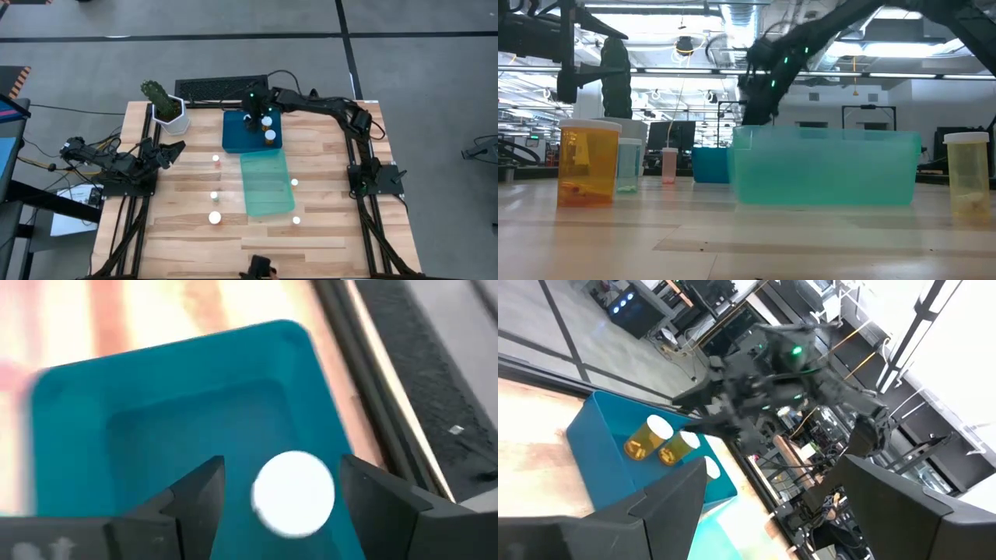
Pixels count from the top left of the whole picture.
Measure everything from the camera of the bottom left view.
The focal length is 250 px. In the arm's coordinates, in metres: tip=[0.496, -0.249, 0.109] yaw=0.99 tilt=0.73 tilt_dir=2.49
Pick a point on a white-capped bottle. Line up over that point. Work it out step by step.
White-capped bottle: at (293, 493)
Spot straight below the gripper: (263, 478)
Gap right in the image: about 0.016 m
Gap up in the image: about -0.008 m
Image right, in the arm's axes = (cos(yaw), sin(yaw)) = (cos(0.99), sin(0.99)) = (0.549, 0.836)
Image up, in the arm's axes = (-sin(yaw), cos(yaw)) = (-0.836, 0.549)
Move = gap right * image right + gap up * image up = 0.016 * (0.549, 0.836) + (-0.008) * (-0.836, 0.549) = (0.015, 0.009) m
Goal = tip + move = (0.496, -0.249) + (0.015, 0.009) = (0.511, -0.240) m
Length of the move = sqrt(0.015^2 + 0.009^2) = 0.017 m
Lined up already (within 0.02 m)? 0.017 < 0.02, so yes
